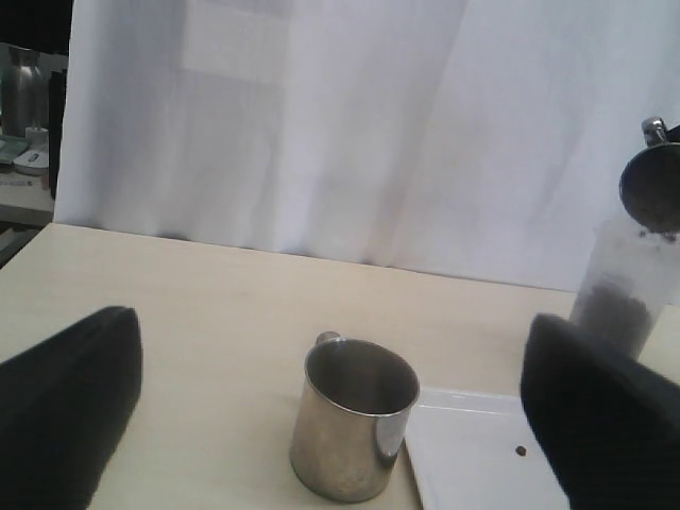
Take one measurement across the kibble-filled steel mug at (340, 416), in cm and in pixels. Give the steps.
Real size ~ 7.5 cm
Edges: (300, 403), (403, 438)
Size in pixels = sqrt((403 - 300)**2 + (438 - 403)**2) = 109 px
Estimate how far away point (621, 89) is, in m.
0.669
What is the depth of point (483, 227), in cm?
72.6
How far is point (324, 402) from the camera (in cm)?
33.7
